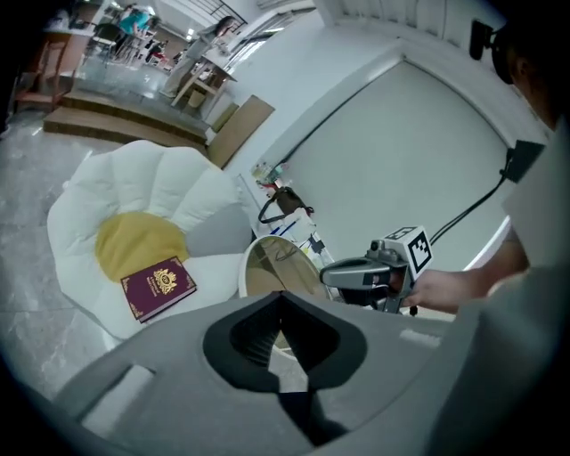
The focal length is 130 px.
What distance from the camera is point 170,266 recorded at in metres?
0.387

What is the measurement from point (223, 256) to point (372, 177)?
1146 millimetres

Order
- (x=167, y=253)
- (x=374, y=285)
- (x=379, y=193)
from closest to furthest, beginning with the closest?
(x=374, y=285), (x=167, y=253), (x=379, y=193)

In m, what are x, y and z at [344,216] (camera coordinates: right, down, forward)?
(0.483, -0.083, 1.024)

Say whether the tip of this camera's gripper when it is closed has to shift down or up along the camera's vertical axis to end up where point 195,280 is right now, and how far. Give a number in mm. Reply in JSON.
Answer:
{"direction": "down", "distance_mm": 152}

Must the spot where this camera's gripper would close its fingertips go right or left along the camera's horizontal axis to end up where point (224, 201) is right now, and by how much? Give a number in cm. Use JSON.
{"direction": "left", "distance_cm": 31.3}

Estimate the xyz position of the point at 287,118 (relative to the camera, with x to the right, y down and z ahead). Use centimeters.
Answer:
(2.8, -100.0, 102.7)

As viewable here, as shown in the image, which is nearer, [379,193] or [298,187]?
[379,193]

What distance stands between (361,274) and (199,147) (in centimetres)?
200.3

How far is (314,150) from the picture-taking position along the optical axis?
3.832 ft

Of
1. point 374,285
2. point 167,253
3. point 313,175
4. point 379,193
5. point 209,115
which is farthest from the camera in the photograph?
point 209,115

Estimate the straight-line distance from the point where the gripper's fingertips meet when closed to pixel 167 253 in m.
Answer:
0.613

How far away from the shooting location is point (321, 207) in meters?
1.127

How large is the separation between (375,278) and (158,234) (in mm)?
739

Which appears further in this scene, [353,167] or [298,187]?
[298,187]

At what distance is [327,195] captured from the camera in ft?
3.613

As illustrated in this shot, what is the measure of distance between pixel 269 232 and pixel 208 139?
5.328ft

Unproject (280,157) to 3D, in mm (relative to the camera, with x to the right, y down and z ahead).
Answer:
(-32, -718, 1281)

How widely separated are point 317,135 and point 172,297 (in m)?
1.555

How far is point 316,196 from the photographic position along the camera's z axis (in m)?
1.150

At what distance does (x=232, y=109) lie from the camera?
142.3 centimetres

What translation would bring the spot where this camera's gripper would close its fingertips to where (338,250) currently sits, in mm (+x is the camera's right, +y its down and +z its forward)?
(438, 139, 928)

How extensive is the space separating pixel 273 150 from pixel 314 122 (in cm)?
49.7

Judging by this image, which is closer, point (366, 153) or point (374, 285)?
point (374, 285)

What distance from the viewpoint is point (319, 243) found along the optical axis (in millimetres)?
1130

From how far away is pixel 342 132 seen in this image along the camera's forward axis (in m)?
1.026

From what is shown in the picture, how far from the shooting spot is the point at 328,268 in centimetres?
20.1
